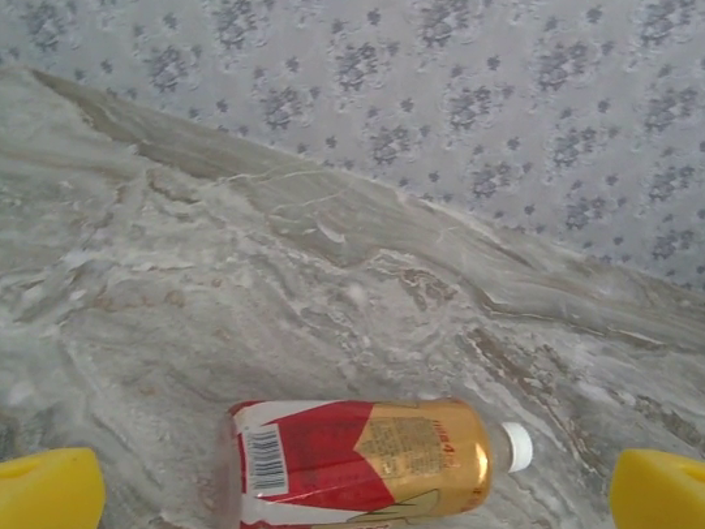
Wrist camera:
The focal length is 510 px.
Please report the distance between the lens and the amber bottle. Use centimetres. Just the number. 24.1
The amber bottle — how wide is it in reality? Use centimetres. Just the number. 6.2
